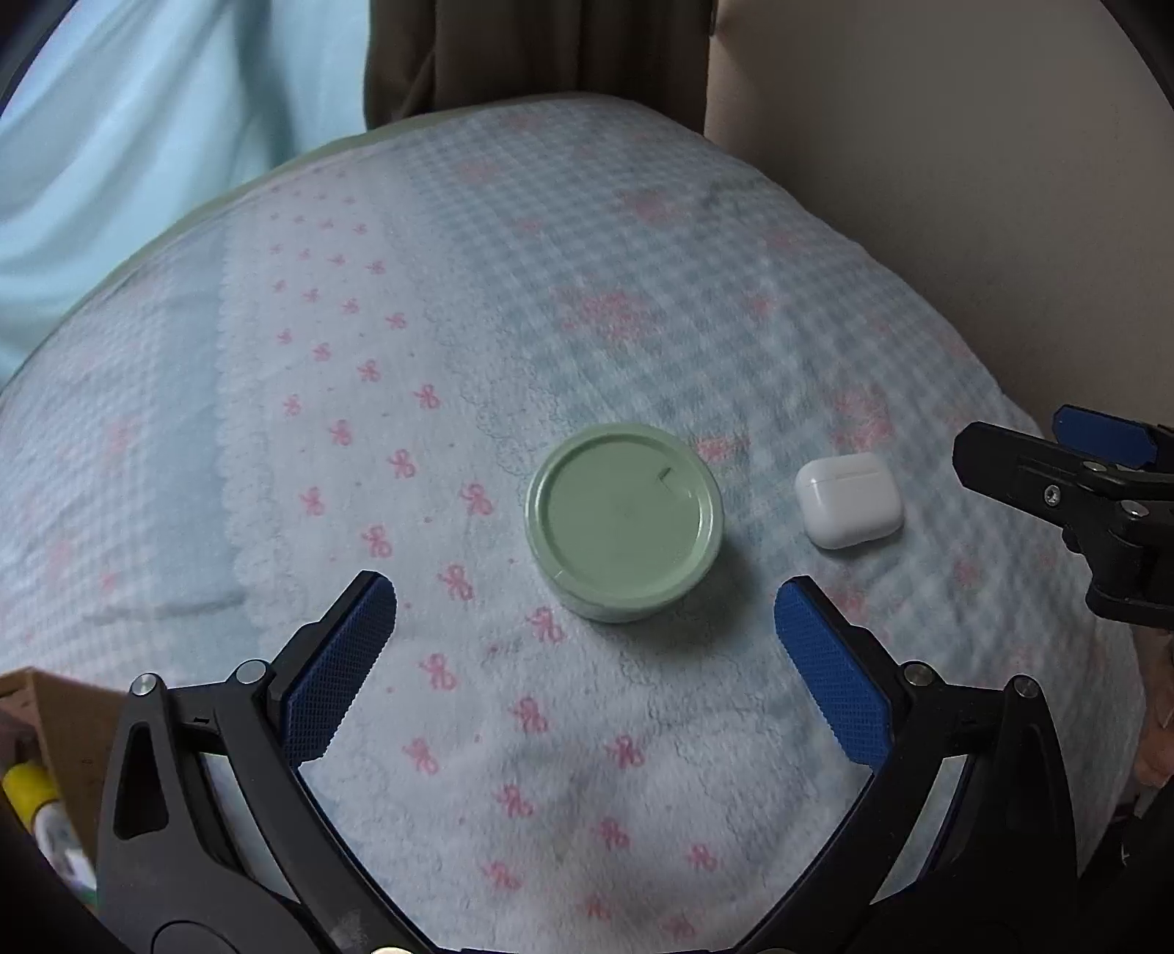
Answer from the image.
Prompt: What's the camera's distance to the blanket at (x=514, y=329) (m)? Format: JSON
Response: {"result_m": 0.234}

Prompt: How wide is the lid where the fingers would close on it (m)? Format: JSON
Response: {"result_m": 0.068}

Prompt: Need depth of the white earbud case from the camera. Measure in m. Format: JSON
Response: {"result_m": 0.176}

